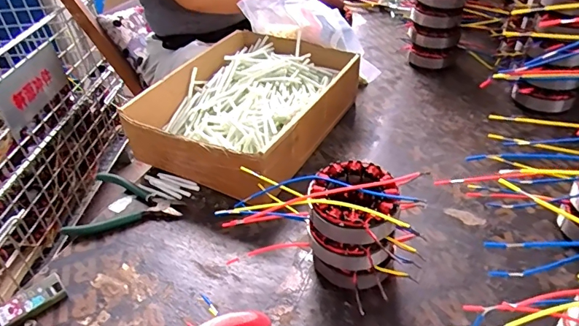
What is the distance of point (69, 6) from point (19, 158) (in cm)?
42.7

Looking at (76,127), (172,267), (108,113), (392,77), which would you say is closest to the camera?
(172,267)

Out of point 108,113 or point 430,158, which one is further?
point 108,113

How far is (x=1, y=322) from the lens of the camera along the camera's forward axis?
0.437 m

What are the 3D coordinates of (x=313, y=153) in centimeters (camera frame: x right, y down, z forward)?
(3.3, -1.4, 64.6)

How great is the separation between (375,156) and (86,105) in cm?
92.3

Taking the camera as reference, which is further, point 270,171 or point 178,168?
point 178,168

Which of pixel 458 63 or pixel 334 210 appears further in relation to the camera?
pixel 458 63

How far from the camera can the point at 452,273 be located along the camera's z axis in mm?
480

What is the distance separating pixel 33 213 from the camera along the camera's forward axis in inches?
41.63

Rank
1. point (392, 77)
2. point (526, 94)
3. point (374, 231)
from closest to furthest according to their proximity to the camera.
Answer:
point (374, 231)
point (526, 94)
point (392, 77)

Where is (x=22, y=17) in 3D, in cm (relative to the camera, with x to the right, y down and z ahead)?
(-83.6, -45.1, 129.8)

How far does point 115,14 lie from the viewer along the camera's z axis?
3.672 feet

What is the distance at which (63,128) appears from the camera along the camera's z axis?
1.119m

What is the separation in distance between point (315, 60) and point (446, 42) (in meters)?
0.254

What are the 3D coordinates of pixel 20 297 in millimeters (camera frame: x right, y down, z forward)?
(-290, 144, 454)

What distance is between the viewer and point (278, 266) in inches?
19.40

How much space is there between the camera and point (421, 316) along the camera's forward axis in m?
0.443

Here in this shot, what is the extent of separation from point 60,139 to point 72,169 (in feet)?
0.341

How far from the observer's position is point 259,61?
74.7cm

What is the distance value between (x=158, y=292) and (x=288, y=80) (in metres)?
0.387

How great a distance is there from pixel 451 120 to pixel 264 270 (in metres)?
0.405

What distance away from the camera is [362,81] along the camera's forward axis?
798mm
